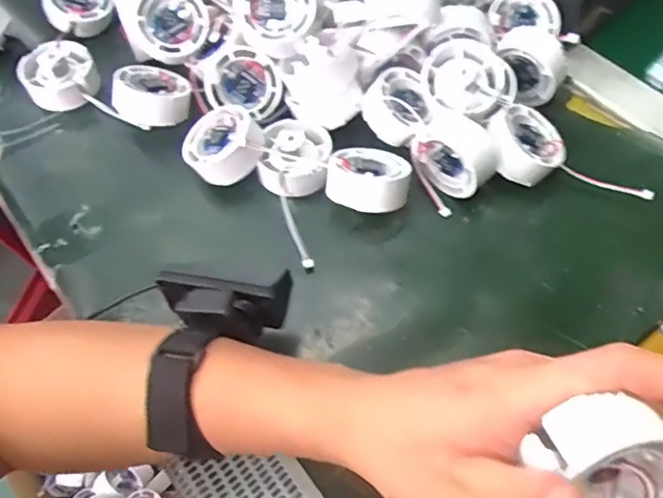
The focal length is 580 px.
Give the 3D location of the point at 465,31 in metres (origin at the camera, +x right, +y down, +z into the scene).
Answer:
(0.101, -0.164, 0.440)

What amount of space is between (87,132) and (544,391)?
1.356 feet

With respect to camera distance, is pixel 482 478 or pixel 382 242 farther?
pixel 382 242

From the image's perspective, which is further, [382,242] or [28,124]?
[28,124]

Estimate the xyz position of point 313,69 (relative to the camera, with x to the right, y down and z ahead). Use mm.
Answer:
(-13, -128, 419)

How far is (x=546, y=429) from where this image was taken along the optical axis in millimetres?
212

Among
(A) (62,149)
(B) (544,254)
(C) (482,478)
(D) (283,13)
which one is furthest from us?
(A) (62,149)

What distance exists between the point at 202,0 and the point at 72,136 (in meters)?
0.152

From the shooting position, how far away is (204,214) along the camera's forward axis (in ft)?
1.444

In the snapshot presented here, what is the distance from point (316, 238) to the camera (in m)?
0.399

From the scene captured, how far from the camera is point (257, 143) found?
0.414 m

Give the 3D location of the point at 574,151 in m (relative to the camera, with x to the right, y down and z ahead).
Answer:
(0.179, -0.071, 0.428)

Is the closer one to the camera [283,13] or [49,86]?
[283,13]

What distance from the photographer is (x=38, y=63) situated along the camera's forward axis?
1.556 ft

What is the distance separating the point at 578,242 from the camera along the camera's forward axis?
38.8 cm

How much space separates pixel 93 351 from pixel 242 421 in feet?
0.311

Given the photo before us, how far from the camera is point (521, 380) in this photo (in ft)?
0.740

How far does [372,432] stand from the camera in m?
0.243

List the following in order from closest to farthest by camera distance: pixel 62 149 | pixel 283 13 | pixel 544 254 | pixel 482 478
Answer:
pixel 482 478, pixel 544 254, pixel 283 13, pixel 62 149

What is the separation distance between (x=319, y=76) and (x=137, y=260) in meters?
0.184

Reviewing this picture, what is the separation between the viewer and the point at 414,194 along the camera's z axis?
416 mm

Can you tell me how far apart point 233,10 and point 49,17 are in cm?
18.1

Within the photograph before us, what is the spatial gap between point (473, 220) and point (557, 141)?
83mm
